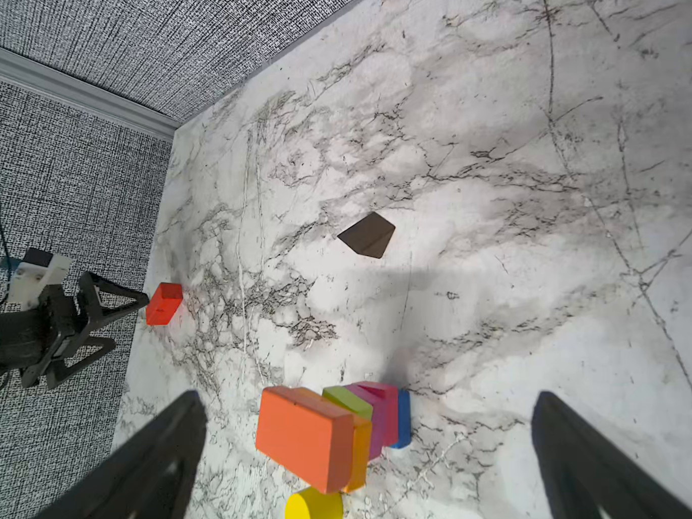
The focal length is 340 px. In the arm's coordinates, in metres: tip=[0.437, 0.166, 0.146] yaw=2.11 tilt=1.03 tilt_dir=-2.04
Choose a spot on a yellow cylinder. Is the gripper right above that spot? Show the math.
Yellow cylinder: pixel (314, 511)
Going straight down, the gripper lands at: (522, 379)
Error right in the picture: about -0.145 m
Error up in the picture: about -0.085 m
Picture right, in the arm's axes = (cos(yaw), sin(yaw)) = (cos(2.11), sin(2.11)) = (-0.513, 0.858)
Picture up, in the arm's axes = (-sin(yaw), cos(yaw)) = (-0.858, -0.513)
Move = error right * picture right + error up * picture up = -0.145 * (-0.513, 0.858) + (-0.085) * (-0.858, -0.513) = (0.147, -0.081) m
New position = tip + move = (0.437, 0.166) + (0.147, -0.081) = (0.584, 0.085) m
Distance to move = sqrt(0.147^2 + (-0.081)^2) = 0.168 m
Lined up (within 0.02 m)? 0.168 >= 0.02, so no
